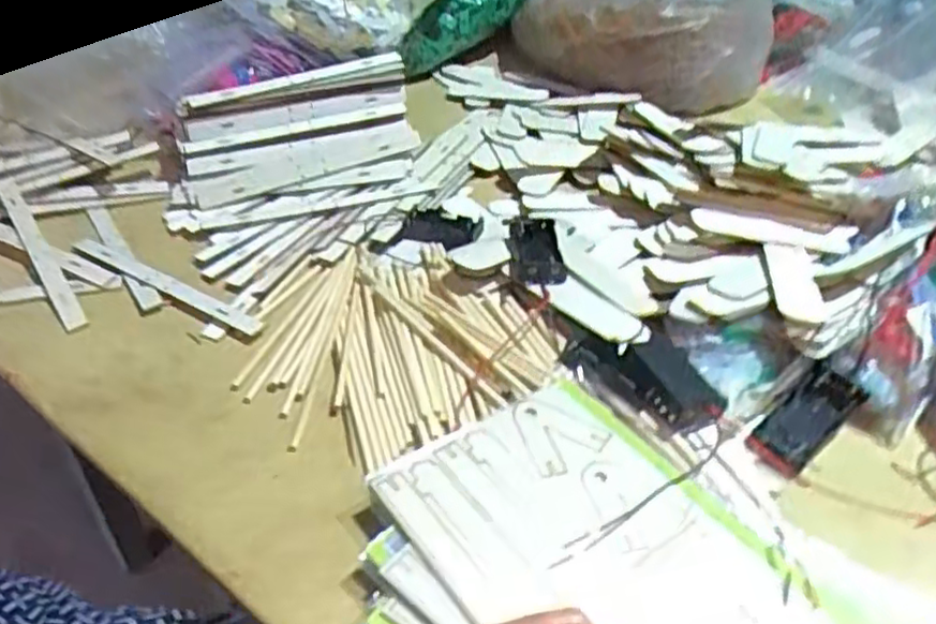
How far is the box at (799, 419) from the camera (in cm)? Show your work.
Edges: (847, 377), (765, 464)
Actual size ≈ 6.7 cm
Apparent size = sqrt((847 - 765)^2 + (464 - 377)^2) = 120 px
Focal length ≈ 740 px
Depth = focal length * actual size / apparent size = 740 * 6.7 / 120 = 41.3 cm
